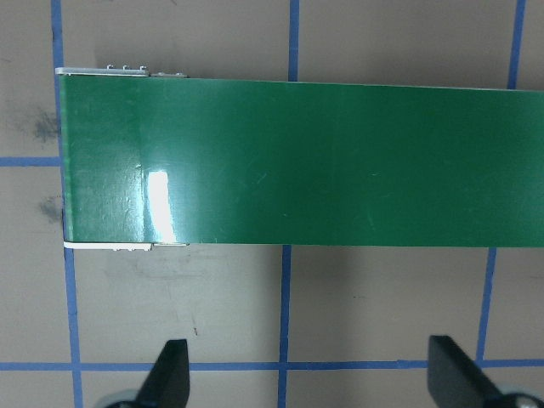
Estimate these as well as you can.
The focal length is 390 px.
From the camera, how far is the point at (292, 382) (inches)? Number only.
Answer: 18.6
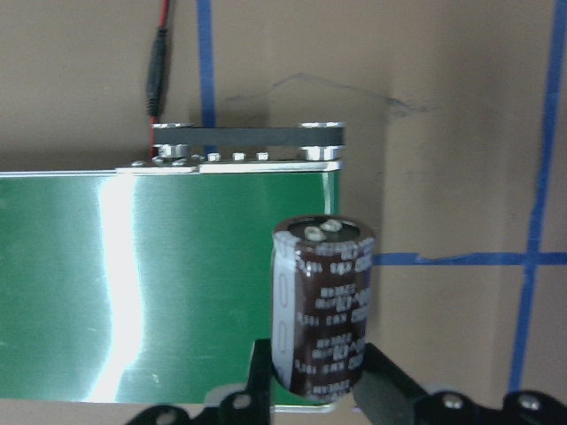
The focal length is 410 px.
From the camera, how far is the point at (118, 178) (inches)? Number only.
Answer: 9.3
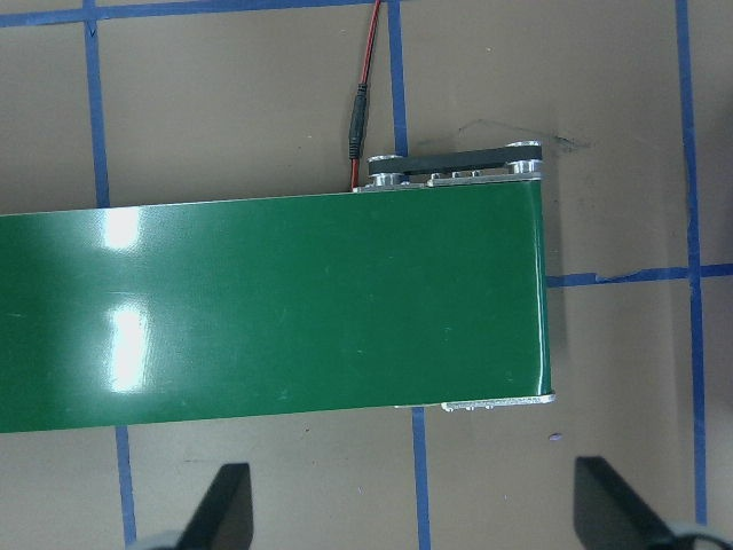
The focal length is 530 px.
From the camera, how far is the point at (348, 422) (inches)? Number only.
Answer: 17.3
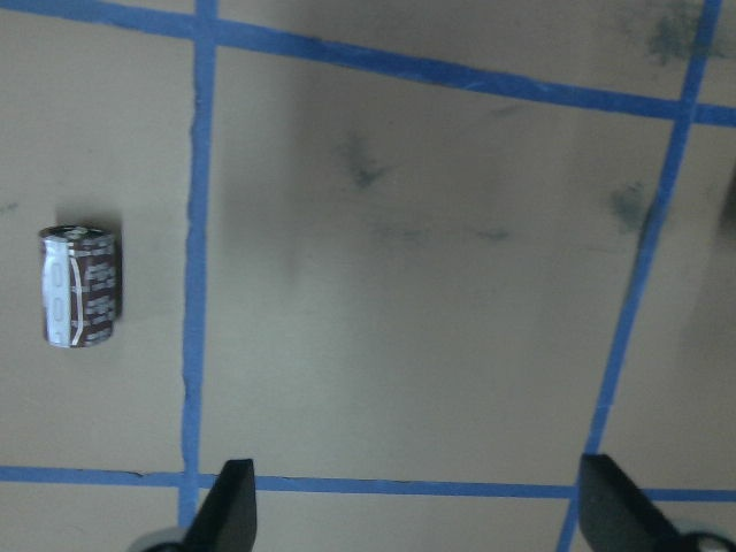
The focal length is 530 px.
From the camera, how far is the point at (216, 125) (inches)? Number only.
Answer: 9.8
